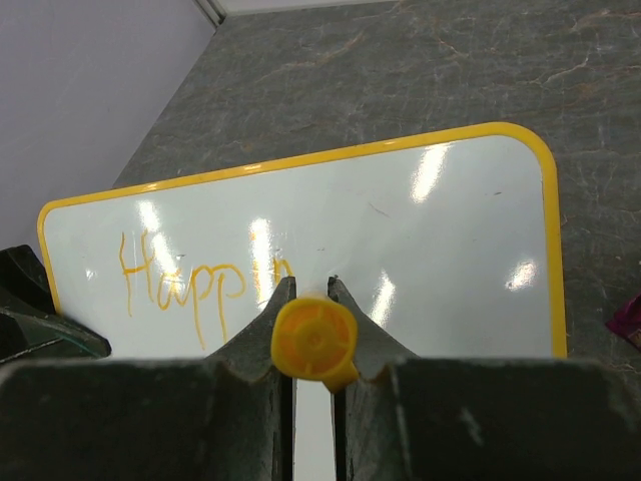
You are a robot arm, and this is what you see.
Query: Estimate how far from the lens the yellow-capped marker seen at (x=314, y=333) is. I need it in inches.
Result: It's 3 in away.
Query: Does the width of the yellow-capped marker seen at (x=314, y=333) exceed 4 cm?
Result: nope
